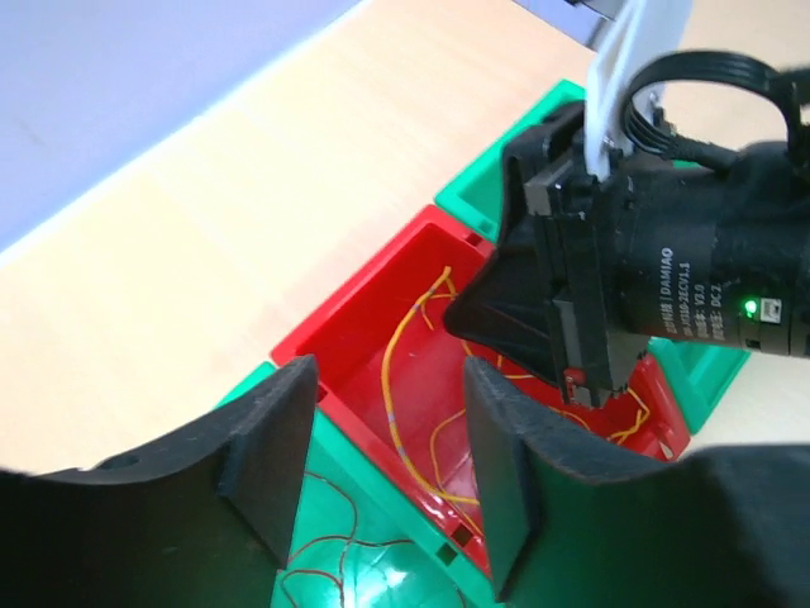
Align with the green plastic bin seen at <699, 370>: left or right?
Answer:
Right.
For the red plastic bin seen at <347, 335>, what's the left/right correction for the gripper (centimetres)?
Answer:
2.8 centimetres left.
